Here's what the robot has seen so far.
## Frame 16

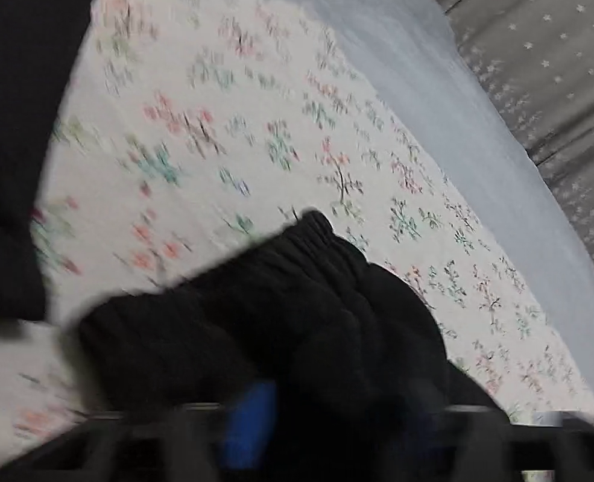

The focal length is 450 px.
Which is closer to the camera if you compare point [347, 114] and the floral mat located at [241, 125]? the floral mat located at [241, 125]
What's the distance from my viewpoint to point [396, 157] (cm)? 44.6 cm
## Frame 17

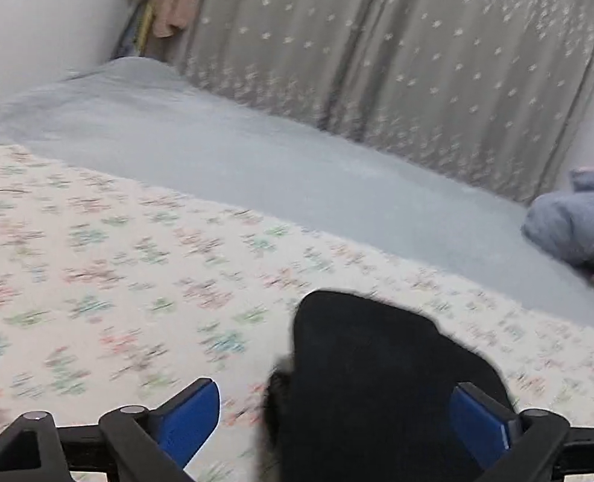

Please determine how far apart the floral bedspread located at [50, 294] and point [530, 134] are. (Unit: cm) 232.6 cm
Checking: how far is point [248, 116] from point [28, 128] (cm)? 63.0 cm
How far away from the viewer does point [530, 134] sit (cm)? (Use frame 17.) 209.3 cm
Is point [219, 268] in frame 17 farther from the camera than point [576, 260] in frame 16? no
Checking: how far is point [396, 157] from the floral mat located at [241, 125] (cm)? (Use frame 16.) 19.5 cm
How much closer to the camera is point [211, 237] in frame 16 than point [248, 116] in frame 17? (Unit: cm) 96.6 cm
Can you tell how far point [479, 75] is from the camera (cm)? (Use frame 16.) 193.2 cm
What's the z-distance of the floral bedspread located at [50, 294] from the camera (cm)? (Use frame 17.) 35.4 cm
